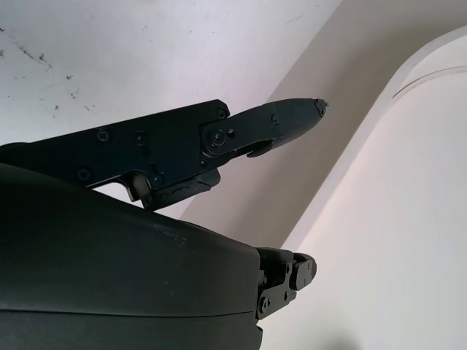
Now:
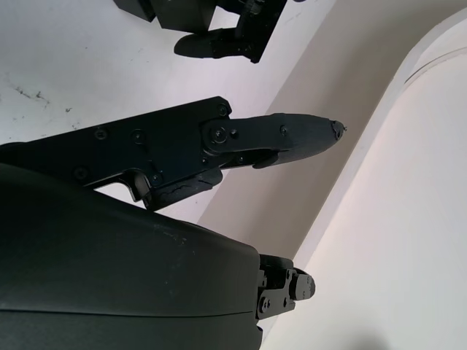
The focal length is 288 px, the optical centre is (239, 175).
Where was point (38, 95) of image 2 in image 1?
[41, 58]
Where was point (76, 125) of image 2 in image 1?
[75, 95]
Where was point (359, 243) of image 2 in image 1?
[339, 246]
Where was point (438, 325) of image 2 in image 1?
[408, 330]
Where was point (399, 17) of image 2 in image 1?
[393, 32]
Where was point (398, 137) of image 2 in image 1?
[384, 147]
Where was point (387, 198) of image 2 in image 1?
[370, 205]
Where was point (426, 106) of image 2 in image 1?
[413, 119]
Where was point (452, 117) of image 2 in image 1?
[436, 132]
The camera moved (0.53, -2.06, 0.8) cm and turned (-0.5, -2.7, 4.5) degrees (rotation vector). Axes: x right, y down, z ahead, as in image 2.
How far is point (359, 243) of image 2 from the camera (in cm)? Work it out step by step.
Same point in image 1: (339, 246)
Lens distortion: small
With the camera's turn undone = (339, 246) rotated by (0.5, 2.7, -4.5) degrees = (360, 236)
Shift in y = 236 - 243 = -7 px, too small to triangulate
Depth by eye ≈ 91.1 cm
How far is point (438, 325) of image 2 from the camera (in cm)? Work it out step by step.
Same point in image 1: (408, 330)
Lens distortion: small
With the camera's turn undone = (408, 330) rotated by (0.5, 2.7, -4.5) degrees = (438, 317)
Shift in y = 317 - 325 = -8 px, too small to triangulate
Depth by eye ≈ 82.1 cm
